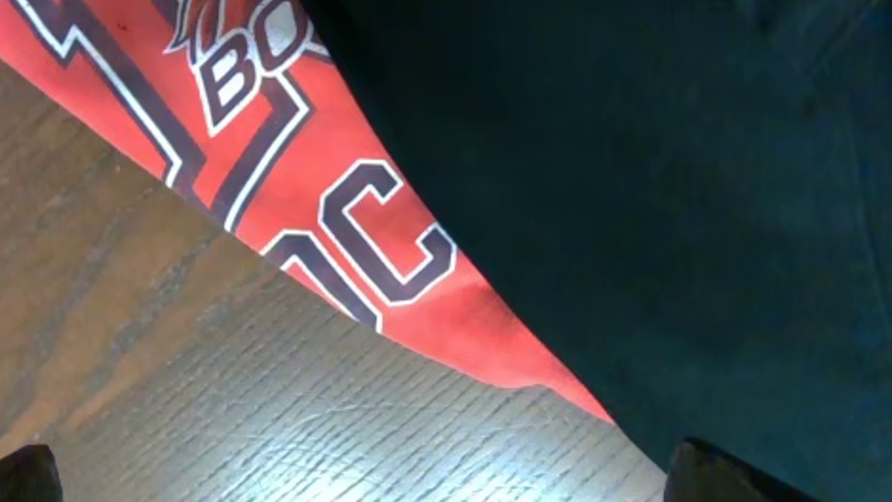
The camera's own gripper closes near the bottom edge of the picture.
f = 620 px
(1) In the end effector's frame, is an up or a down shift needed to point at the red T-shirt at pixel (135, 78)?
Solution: Up
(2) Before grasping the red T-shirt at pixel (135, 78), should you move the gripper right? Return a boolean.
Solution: False
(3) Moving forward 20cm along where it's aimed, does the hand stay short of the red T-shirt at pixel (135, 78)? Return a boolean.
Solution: False
